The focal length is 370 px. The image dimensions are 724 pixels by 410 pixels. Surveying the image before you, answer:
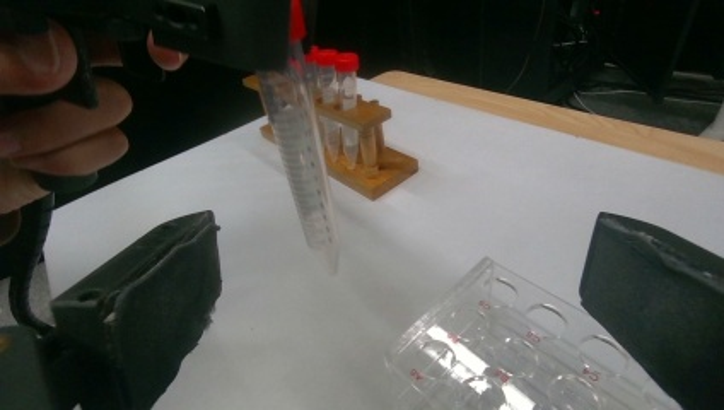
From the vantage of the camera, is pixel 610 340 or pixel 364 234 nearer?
pixel 610 340

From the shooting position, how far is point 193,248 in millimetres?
76

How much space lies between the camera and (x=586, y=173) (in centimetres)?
35.2

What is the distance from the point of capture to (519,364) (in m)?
0.15

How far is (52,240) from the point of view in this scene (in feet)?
1.35

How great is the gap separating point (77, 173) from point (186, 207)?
0.27 m

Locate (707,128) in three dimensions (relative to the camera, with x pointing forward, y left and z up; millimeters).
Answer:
(1316, -1236, 269)

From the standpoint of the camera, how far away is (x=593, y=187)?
0.34m

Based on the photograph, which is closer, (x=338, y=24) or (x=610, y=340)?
(x=610, y=340)

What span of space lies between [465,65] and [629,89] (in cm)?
84.3

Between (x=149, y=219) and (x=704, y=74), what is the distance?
2.29m

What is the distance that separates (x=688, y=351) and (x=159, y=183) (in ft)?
1.70

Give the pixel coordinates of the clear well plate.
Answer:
(514, 351)

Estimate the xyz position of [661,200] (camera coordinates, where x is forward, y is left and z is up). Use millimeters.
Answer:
(307, -251, 3)

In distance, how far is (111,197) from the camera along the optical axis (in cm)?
46.2

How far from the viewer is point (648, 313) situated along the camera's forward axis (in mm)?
70

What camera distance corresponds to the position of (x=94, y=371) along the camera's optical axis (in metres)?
0.06

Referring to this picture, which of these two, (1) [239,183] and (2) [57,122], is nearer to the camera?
(2) [57,122]
